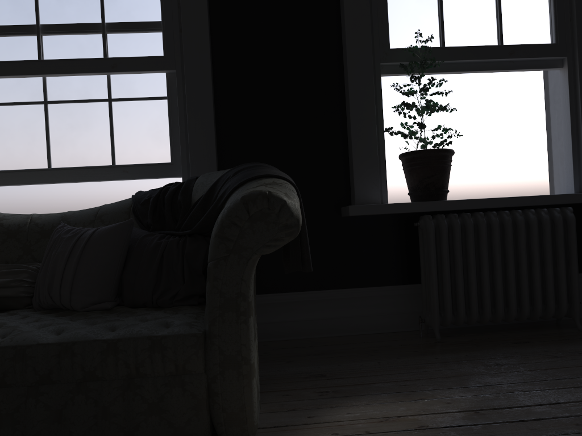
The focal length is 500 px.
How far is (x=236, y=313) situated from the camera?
1884 mm

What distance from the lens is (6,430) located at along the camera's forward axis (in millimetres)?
1820

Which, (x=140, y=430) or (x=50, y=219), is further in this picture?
(x=50, y=219)

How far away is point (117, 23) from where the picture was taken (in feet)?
11.2

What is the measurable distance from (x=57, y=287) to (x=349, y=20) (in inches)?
99.3

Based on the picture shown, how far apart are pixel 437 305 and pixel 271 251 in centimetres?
174

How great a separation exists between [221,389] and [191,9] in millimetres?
2601

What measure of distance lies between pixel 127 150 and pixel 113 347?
1931 millimetres

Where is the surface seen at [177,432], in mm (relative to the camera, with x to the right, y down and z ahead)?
(-417, 752, 1853)

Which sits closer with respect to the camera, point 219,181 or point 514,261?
point 219,181

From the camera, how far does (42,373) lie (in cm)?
185

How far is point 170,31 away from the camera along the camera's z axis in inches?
134

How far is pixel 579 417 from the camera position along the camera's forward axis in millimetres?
1944

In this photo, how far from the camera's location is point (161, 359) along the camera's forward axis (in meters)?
1.88

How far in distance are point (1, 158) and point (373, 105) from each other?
2.56m

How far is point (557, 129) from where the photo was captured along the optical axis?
3.92 m

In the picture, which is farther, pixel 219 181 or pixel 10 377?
pixel 219 181

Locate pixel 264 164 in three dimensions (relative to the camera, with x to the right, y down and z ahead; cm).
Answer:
(-14, -33, 257)

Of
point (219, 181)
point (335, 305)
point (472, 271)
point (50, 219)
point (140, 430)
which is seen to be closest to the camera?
point (140, 430)

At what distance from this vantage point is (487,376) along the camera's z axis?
2500 millimetres

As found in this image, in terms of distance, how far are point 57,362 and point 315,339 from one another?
196 centimetres

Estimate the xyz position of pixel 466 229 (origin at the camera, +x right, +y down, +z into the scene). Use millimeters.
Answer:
(1152, 7, 3301)

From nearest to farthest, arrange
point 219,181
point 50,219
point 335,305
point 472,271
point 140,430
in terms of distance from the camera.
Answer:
point 140,430
point 219,181
point 50,219
point 472,271
point 335,305
